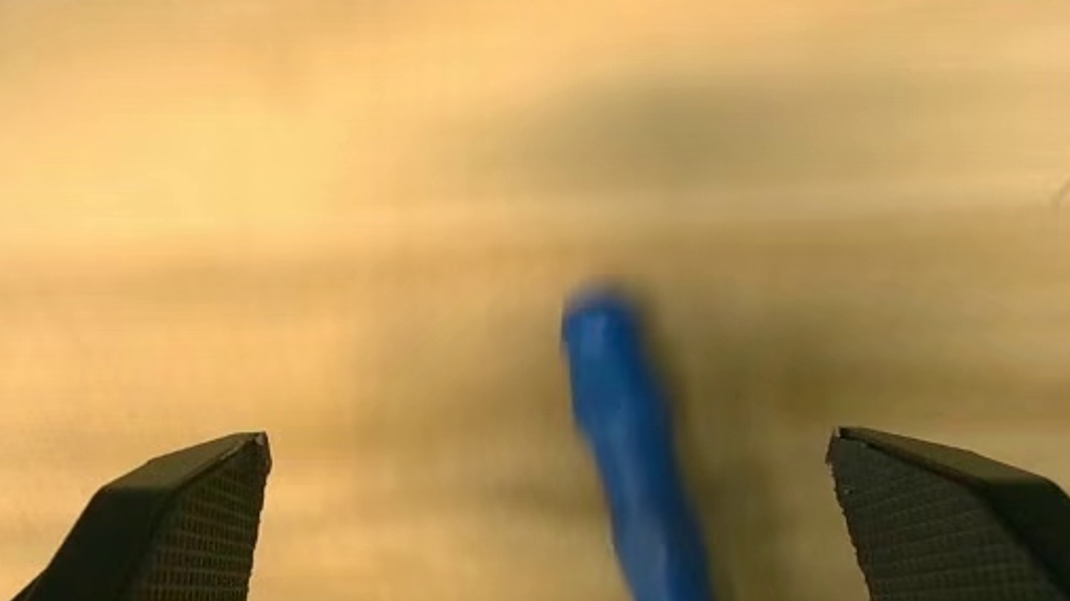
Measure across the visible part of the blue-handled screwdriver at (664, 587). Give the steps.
Real size ≈ 1.4 cm
Edge pixels: (634, 596), (708, 576)
Size in the image = sqrt((708 - 634)^2 + (596 - 576)^2) = 77 px
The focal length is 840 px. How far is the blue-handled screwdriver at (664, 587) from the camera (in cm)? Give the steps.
Depth = focal length * real size / size in the image = 840 * 1.4 / 77 = 15.3 cm
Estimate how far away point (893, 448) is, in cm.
9.1
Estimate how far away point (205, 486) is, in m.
0.08
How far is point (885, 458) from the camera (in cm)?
9.1
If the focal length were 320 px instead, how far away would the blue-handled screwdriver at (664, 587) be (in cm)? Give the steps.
Depth = focal length * real size / size in the image = 320 * 1.4 / 77 = 5.8 cm
